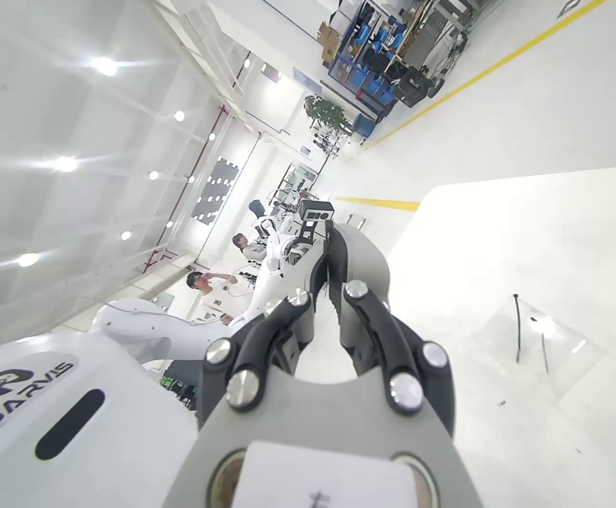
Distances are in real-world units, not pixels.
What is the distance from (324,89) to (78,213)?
5.802 meters

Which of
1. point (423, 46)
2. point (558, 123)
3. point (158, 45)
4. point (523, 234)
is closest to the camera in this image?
point (523, 234)

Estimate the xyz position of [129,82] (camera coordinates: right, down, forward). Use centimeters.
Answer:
(-374.1, -294.2, 405.6)

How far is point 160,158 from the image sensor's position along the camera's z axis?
5.586 m

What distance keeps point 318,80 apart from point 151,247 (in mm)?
6900

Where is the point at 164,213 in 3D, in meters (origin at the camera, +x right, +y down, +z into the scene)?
(-5.106, -0.754, 6.723)

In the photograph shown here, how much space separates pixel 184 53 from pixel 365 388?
7.105 m

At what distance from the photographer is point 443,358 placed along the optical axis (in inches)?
2.62

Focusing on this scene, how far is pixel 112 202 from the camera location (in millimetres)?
4866

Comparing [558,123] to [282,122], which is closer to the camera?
[558,123]

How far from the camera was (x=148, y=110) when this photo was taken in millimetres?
4650

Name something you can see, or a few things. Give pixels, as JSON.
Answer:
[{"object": "clear flat tray", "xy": [572, 337]}]

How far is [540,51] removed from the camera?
61.79 inches

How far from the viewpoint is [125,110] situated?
4210mm

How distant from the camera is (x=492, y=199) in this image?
496 millimetres

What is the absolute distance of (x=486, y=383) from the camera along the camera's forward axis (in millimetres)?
328

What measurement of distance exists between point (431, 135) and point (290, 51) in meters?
3.952

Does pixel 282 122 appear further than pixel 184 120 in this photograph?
Yes
